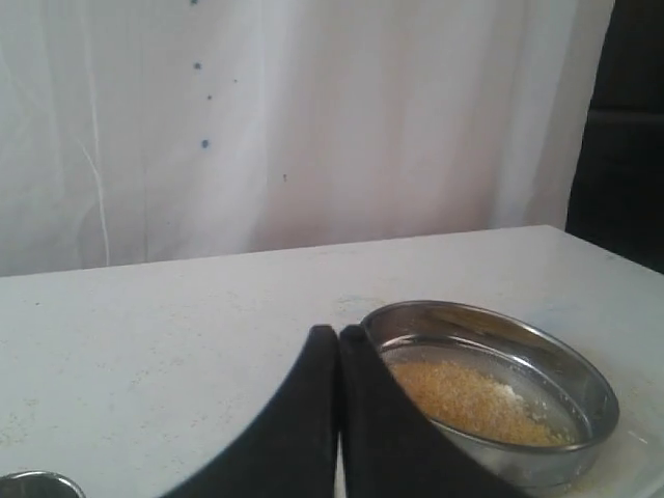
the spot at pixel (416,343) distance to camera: 20.3 inches
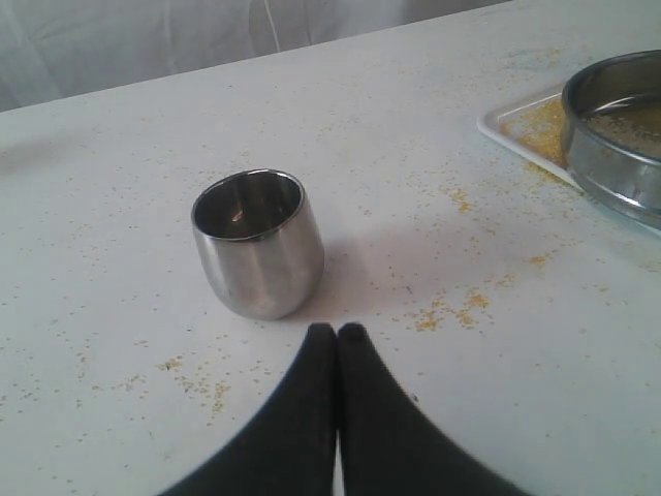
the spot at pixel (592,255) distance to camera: 12.8 inches
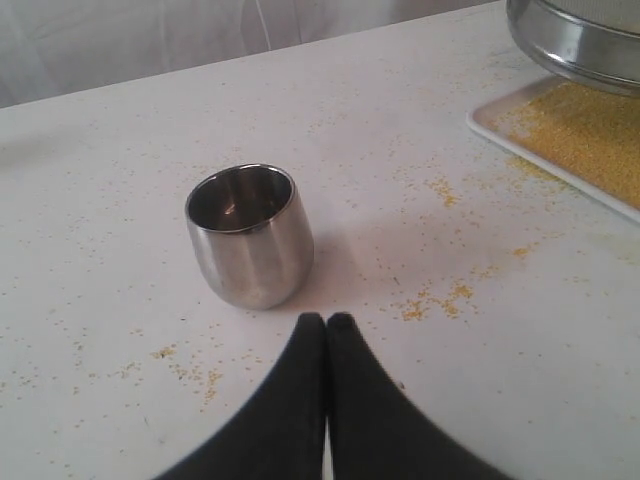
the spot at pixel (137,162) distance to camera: 19.3 inches
